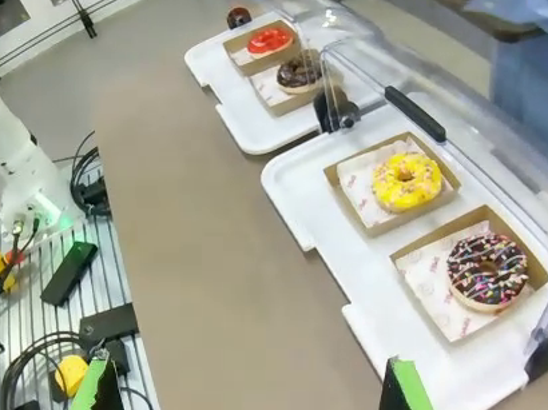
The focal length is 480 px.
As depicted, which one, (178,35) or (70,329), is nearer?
(70,329)

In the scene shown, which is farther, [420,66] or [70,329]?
[70,329]

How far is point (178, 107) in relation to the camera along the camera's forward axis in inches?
37.39

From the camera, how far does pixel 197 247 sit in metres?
0.681

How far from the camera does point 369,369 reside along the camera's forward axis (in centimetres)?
49.7

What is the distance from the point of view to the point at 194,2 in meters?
3.418

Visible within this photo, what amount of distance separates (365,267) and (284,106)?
35.0 cm

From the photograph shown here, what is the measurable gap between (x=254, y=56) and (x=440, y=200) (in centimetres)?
52.7

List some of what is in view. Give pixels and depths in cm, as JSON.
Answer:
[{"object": "dark sprinkled donut", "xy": [487, 271], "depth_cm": 49.9}]

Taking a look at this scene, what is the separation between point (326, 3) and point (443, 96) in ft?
1.093

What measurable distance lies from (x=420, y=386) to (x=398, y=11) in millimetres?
2939

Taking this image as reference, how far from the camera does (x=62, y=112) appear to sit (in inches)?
110.88

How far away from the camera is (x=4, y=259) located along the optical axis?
0.936m

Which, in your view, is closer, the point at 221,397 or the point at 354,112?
the point at 221,397

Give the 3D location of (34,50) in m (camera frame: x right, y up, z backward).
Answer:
(-2.055, 1.387, -3.730)

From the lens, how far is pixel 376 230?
60.2cm

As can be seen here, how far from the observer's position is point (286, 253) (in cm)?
63.4

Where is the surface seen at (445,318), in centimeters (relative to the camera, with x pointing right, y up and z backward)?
(19.0, -12.1, -50.0)
